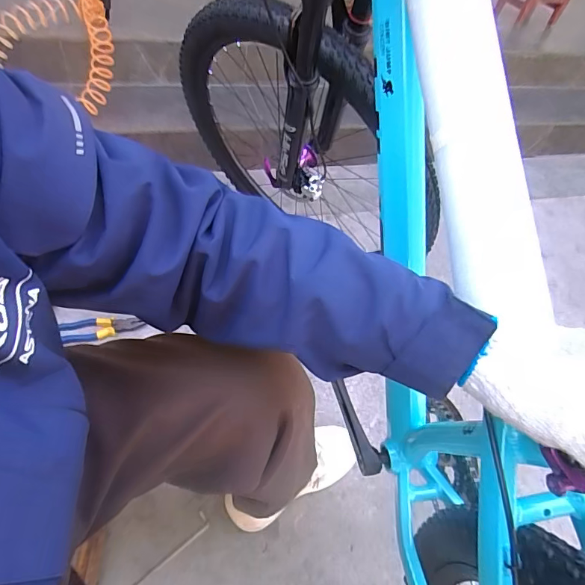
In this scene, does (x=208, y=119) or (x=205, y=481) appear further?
(x=208, y=119)

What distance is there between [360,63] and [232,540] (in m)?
0.826

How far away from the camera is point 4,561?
8.19 inches

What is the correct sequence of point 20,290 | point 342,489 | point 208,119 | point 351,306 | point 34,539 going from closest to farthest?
point 34,539 → point 20,290 → point 351,306 → point 342,489 → point 208,119

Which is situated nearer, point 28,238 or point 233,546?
point 28,238

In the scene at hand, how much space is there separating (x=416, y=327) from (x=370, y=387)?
0.730m

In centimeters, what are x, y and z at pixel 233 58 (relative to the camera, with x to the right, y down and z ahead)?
(-11.8, -46.6, 84.5)

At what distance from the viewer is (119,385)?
414 millimetres

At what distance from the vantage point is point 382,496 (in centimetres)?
85.5

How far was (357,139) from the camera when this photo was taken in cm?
76.1

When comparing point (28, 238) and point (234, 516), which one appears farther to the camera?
point (234, 516)

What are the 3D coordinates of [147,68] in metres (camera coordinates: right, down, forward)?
(-0.508, -0.783, 1.472)

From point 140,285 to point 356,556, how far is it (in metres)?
0.737

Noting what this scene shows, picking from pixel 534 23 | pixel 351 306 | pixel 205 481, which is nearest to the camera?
pixel 351 306

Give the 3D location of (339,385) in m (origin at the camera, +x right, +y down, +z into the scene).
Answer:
(0.069, 0.138, 0.635)

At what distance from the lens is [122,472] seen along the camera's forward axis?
1.337ft

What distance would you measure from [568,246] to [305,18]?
1333mm

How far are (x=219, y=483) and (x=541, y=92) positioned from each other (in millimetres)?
1849

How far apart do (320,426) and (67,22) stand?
57.79 inches

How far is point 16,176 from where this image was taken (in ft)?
0.748

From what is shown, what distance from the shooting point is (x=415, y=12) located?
0.361 metres

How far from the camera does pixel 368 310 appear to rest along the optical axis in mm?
300

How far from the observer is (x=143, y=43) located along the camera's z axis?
1385 millimetres
